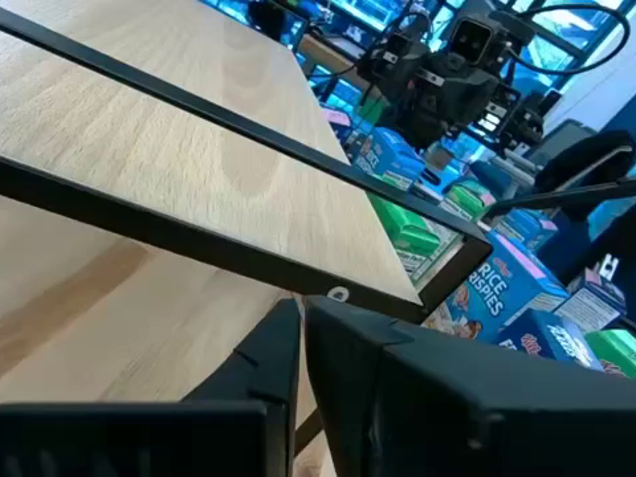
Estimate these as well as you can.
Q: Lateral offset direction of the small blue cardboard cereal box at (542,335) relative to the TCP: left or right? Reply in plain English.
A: The lateral correction needed for the small blue cardboard cereal box at (542,335) is to the right.
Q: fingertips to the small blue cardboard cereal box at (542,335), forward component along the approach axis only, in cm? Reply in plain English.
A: The fingertips would come level with the small blue cardboard cereal box at (542,335) after a forward move of 21 centimeters.
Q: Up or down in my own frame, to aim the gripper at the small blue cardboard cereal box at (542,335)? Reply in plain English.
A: In the gripper's own frame, pointing straight at the small blue cardboard cereal box at (542,335) requires the gripper to move down.
